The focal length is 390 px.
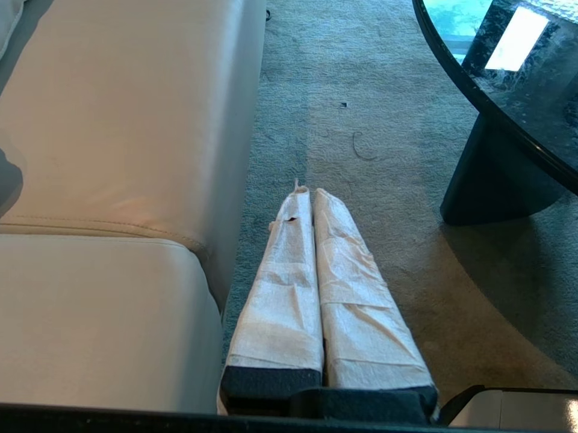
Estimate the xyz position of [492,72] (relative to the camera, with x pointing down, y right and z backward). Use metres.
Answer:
(-0.163, 0.230, -0.450)

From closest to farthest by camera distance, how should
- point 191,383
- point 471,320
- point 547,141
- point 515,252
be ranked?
1. point 191,383
2. point 547,141
3. point 471,320
4. point 515,252

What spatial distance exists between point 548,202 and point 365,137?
420 millimetres

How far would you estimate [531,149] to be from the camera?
393 mm

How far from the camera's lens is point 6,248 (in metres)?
0.32

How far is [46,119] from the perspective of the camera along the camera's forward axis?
391mm

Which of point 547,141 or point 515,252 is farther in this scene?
point 515,252

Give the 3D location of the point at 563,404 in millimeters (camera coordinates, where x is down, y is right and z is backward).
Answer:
(205, 298, -429)

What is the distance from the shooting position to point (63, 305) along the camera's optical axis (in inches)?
11.53

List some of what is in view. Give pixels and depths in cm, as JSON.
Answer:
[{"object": "grey-green carpet", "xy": [369, 121], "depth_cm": 101.6}]

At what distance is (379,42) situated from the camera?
3.945 feet

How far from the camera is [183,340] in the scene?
1.006 ft

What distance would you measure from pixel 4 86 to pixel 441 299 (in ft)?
2.49

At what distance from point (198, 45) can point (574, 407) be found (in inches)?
23.27

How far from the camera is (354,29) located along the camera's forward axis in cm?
123.4

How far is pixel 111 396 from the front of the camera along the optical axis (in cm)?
26.3

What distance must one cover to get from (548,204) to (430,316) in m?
0.37

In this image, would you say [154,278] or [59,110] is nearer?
[154,278]
